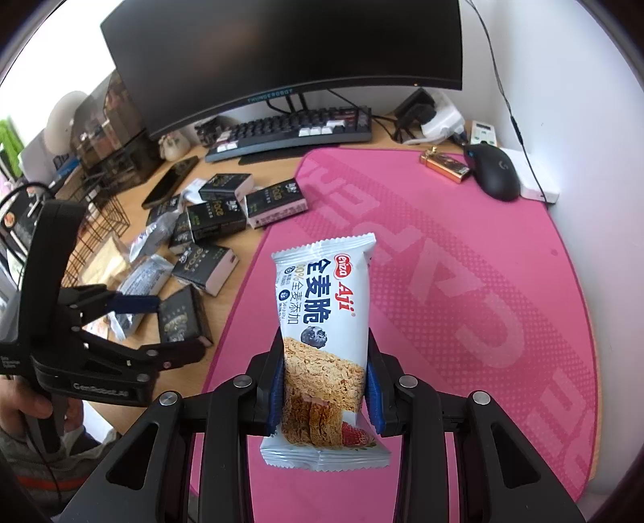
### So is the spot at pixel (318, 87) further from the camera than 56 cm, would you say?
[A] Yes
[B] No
[B] No

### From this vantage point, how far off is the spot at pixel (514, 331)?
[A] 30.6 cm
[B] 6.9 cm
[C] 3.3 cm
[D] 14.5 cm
[D] 14.5 cm

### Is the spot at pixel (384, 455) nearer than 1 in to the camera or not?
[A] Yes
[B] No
[B] No

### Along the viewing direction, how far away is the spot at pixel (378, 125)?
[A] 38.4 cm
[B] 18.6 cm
[A] 38.4 cm

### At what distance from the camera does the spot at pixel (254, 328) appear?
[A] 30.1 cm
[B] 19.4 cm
[B] 19.4 cm

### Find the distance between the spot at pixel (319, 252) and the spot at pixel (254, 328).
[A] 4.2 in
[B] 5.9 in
[A] 4.2 in

